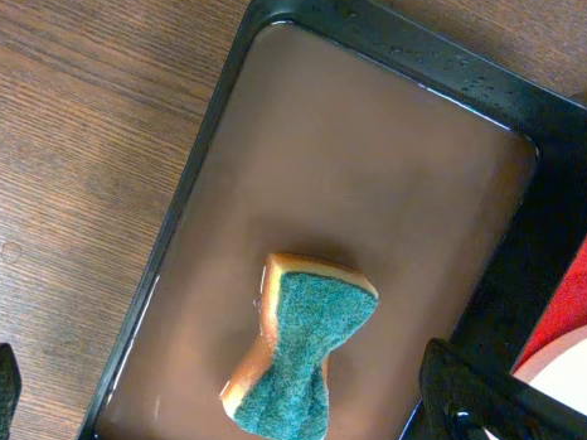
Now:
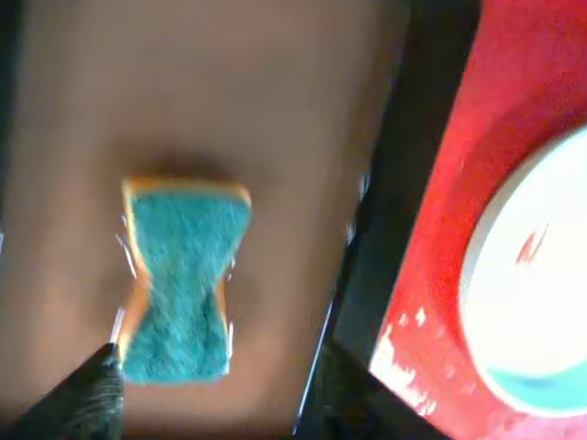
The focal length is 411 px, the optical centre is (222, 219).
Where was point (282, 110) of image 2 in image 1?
[414, 219]
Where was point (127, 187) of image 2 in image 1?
[273, 260]
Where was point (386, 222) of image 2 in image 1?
[492, 336]
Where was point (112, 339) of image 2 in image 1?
[227, 383]
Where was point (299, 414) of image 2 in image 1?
out of view
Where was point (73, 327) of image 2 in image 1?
[194, 365]
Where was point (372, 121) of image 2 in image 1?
[490, 242]
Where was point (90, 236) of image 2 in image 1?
[229, 291]
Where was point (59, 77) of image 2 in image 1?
[241, 160]
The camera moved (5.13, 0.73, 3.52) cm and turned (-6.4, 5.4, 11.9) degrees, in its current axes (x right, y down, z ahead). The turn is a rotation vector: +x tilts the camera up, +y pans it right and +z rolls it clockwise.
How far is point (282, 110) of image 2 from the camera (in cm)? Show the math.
Match in image 1: (414, 219)
Lens distortion: small
Corrected for the turn = (414, 219) rotated by (6.4, -5.4, -11.9) degrees = (362, 139)
Disparity in x = 362 - 282 = 80 px
Pixels from centre = 362 - 222 = 140 px
Depth = (focal length * move right - pixels from centre * move ahead) / disparity = (411 * 5.13 - 140 * 3.52) / 80 = (2108.43 - 492.8) / 80 = 1615.63 / 80 = 20.2 cm
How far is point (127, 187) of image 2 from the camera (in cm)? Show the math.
Match in image 1: (273, 260)
Lens distortion: small
Corrected for the turn = (273, 260) rotated by (6.4, -5.4, -11.9) degrees = (237, 207)
Disparity in x = 237 - 127 = 110 px
Pixels from centre = 237 - 222 = 15 px
Depth = (focal length * move right - pixels from centre * move ahead) / disparity = (411 * 5.13 - 15 * 3.52) / 110 = (2108.43 - 52.8) / 110 = 2055.63 / 110 = 18.7 cm
